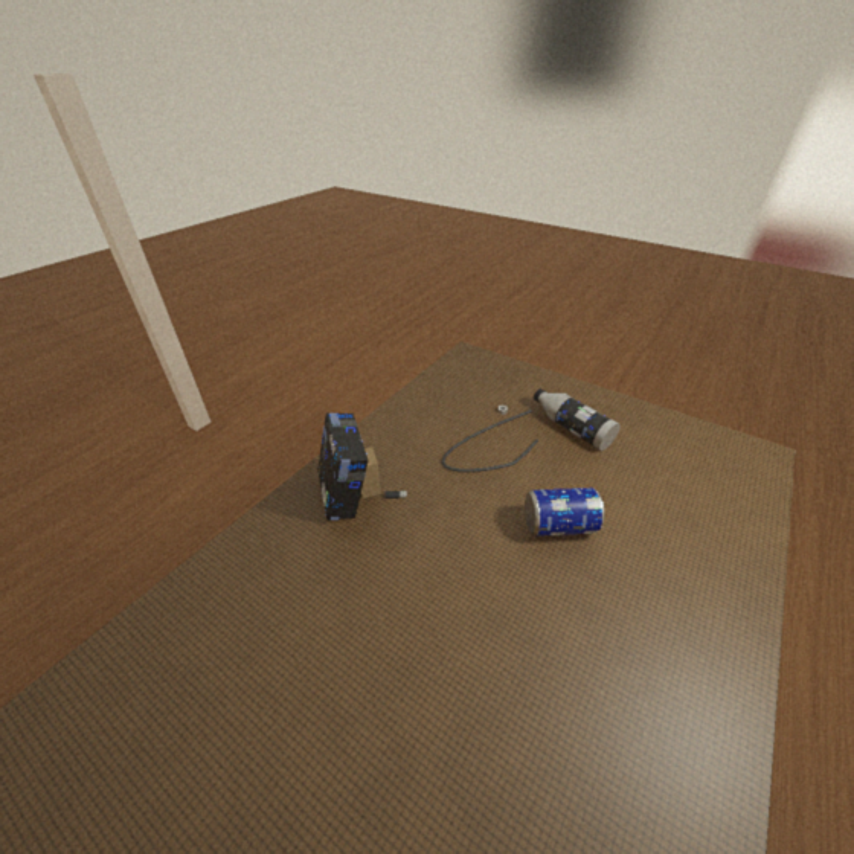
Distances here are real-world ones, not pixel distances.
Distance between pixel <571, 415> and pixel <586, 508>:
262 mm
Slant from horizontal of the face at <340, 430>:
14°
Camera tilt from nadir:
50°
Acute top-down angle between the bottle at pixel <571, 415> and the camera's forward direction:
39°
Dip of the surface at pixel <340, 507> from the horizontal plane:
90°
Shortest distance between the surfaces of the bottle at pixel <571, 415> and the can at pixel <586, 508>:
148 mm
